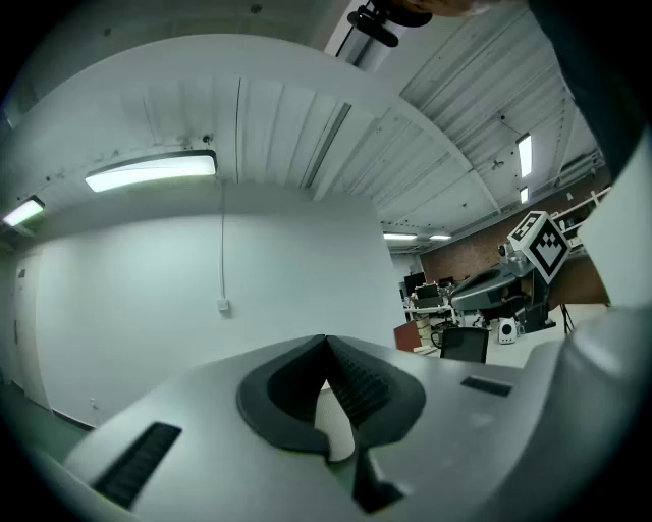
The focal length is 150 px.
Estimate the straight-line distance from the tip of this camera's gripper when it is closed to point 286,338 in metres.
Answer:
1.31

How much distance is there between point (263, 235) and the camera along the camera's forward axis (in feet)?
4.56

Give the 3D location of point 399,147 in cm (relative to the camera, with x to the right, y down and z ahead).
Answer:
(80.3, -125.3, 137.9)

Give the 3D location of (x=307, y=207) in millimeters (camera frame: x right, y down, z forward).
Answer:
(-227, -606, 1689)

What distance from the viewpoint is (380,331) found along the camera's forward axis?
5.303 ft

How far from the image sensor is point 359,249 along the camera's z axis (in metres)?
1.82

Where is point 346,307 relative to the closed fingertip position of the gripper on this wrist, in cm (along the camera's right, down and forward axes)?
(19.5, 42.9, 142.5)

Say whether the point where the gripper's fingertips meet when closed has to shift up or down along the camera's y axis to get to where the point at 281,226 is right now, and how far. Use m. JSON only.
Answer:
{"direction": "up", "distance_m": 0.394}

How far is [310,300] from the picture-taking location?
139.9 centimetres

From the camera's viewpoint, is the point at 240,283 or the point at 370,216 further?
the point at 370,216

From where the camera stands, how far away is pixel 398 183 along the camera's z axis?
198.9cm

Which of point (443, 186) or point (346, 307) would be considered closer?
point (346, 307)

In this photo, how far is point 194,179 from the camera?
1.17m

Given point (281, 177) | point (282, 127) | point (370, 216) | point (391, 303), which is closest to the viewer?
point (282, 127)

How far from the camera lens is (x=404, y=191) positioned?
7.204 ft

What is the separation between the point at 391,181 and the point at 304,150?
1320 mm

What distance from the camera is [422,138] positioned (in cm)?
124.4

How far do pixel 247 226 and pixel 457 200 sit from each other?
3874 mm

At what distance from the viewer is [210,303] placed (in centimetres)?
104.0

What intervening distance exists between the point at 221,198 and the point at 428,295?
4.08 metres

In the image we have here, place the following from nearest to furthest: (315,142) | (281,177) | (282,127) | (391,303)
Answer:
(282,127) < (315,142) < (281,177) < (391,303)

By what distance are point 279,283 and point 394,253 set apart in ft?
14.16

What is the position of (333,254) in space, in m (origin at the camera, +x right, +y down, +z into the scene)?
(0.071, -0.067, 1.651)

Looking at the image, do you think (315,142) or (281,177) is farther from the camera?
(281,177)

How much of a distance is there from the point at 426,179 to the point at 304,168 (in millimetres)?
1829

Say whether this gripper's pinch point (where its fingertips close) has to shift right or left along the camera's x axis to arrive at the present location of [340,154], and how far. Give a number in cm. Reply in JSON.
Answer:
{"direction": "right", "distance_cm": 12.0}

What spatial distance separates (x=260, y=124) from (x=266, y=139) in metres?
0.15
